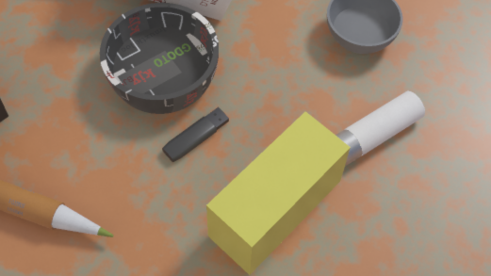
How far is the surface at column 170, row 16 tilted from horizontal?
82°
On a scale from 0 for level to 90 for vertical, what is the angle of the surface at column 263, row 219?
0°
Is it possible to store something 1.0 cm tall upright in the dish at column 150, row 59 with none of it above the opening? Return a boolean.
true
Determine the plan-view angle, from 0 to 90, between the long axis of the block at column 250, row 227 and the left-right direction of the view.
47°
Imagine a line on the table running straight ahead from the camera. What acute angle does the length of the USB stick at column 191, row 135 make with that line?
47°
